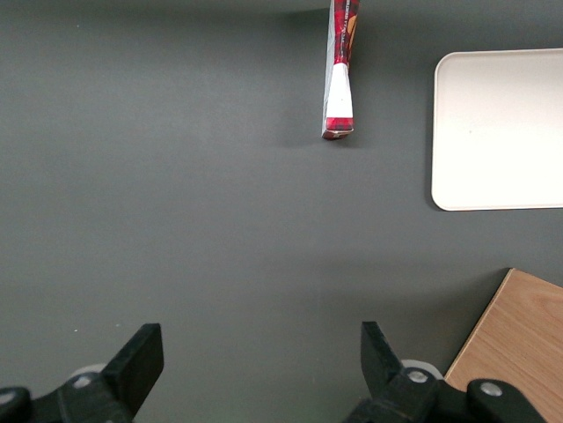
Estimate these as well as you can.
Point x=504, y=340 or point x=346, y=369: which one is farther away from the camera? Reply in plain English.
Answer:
That would be point x=346, y=369.
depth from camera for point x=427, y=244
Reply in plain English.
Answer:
Estimated at 24.3 inches.
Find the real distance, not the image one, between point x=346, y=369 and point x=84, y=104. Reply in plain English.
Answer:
Roughly 26.8 inches.
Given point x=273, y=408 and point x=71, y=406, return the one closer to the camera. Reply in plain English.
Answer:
Point x=71, y=406 is nearer the lens.
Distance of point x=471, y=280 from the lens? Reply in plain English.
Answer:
I'd estimate 24.6 inches.
